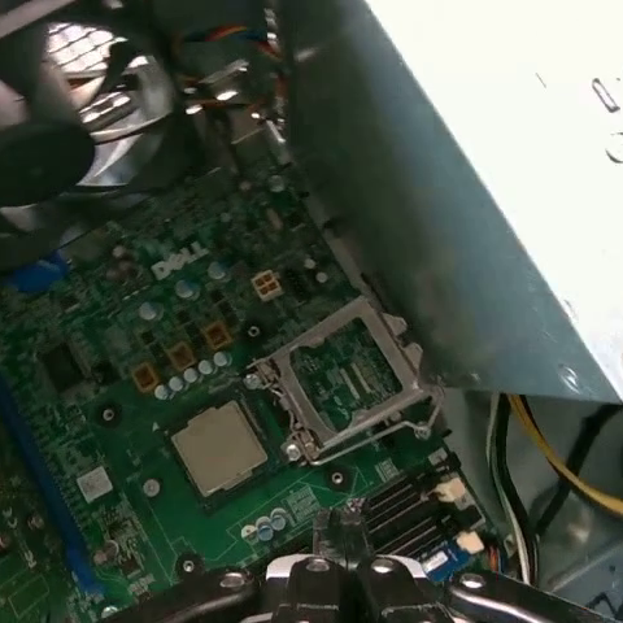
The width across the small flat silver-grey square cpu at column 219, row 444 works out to 3 centimetres.
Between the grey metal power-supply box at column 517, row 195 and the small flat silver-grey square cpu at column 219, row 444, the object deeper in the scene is the small flat silver-grey square cpu.
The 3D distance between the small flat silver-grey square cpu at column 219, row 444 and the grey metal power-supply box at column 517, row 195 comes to 17 centimetres.
